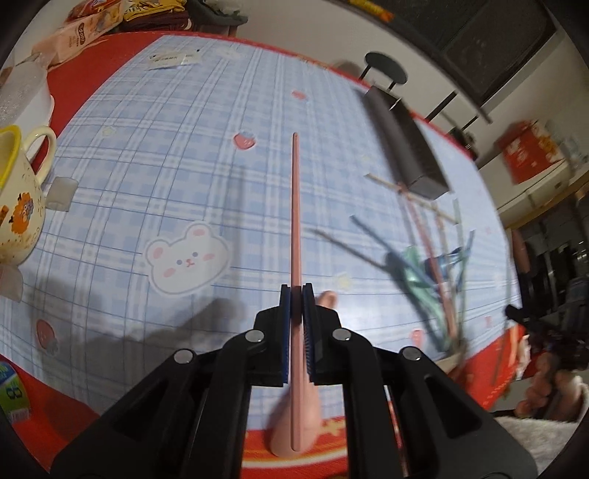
Of the surface at (212,263) and the surface at (311,99), the one sitting further away is the surface at (311,99).
The surface at (253,337) lies at roughly 0.074 m from the camera.
A string stretched from the surface at (282,210) to the surface at (253,337) would measure 0.149 m.
The distance from the camera to the surface at (155,359) comes out to 0.120 m.
The distance of the surface at (212,263) from the surface at (155,359) is about 0.087 m.
The estimated depth of the surface at (282,210) from the camera is 0.211 m.
From the lens, the surface at (419,314) is about 0.229 m away.
